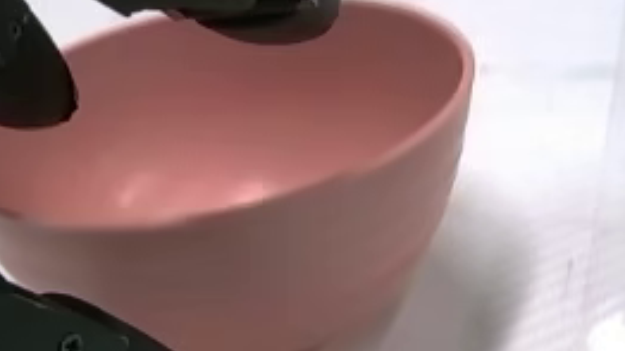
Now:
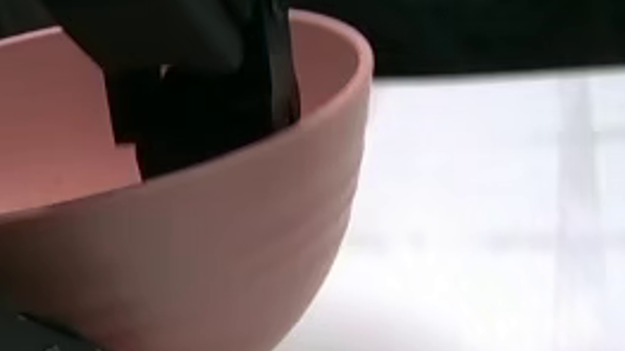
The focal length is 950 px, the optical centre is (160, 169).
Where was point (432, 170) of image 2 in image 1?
[503, 11]
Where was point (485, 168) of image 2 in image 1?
[554, 8]
